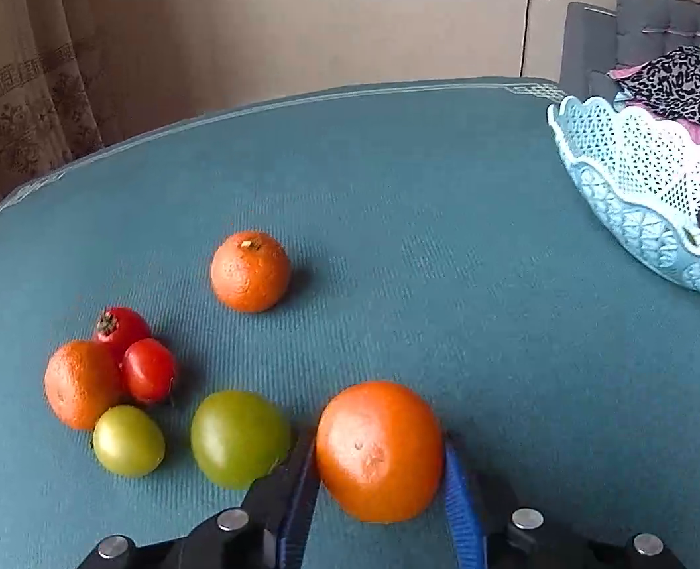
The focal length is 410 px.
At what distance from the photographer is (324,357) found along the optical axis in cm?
17.5

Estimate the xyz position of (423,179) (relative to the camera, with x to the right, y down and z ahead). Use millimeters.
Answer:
(50, -75, 280)

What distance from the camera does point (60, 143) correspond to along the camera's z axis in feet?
2.430

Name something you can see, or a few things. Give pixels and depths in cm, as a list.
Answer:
- table [447,185]: 27.3 cm
- big green tomato [240,445]: 11.9 cm
- small green tomato [128,450]: 12.4 cm

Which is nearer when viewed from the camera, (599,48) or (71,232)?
(71,232)

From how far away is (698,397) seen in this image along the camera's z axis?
0.452 feet

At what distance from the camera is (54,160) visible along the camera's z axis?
688mm

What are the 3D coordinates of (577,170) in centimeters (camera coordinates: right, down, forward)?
(11.8, -6.5, 18.7)

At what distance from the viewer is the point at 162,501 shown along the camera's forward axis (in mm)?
129

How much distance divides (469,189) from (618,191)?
119 mm

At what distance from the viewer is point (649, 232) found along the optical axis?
0.503ft

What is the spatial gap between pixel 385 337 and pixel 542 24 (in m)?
1.718

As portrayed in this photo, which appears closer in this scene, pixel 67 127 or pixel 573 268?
pixel 573 268

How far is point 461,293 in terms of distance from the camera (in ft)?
0.645

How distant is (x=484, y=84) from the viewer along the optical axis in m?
0.470

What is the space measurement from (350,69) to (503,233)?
1.303 m

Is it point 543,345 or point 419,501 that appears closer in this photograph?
point 419,501

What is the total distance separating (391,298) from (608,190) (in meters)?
0.121
